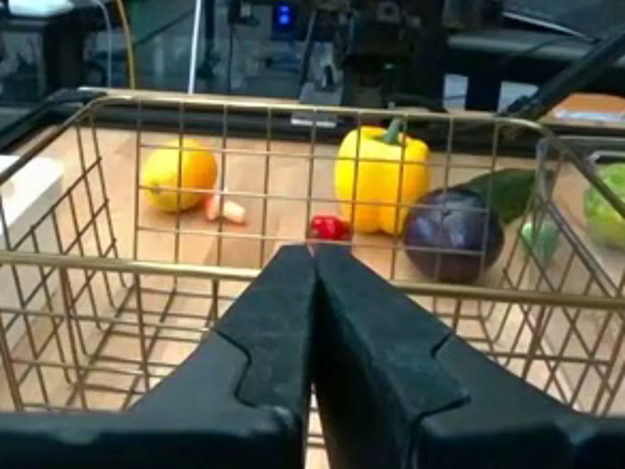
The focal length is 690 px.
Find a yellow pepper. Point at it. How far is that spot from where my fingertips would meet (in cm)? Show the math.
Where the fingertips would meet: at (315, 275), depth ~ 11.0 cm
Yellow pepper: at (380, 158), depth ~ 51.4 cm
Ahead = object depth - fingertip depth = 51.4 - 11.0 = 40.4 cm
Right of the fingertips ~ 8.6 cm
Down from the fingertips ~ -1.6 cm
Distance = sqrt(ahead**2 + right**2 + down**2) = sqrt(40.4**2 + 8.6**2 + (-1.6)**2) = 41.3 cm
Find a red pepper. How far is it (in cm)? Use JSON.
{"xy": [327, 224], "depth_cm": 51.6}
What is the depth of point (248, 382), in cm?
6.2
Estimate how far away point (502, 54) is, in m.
1.005
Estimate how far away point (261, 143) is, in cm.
73.4
